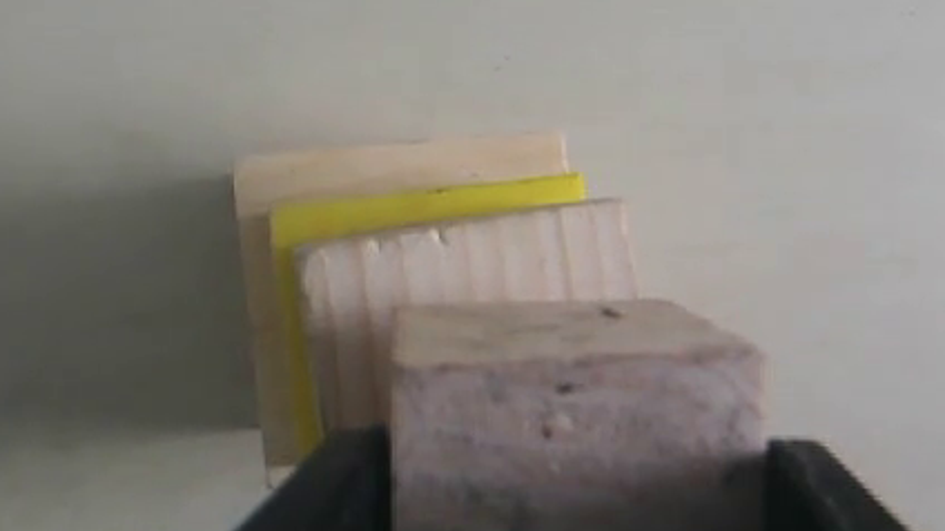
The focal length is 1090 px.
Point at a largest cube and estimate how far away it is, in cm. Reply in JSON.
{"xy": [576, 442], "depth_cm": 10.7}
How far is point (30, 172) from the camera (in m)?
0.310
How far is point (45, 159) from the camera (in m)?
0.311
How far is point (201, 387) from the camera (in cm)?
32.3
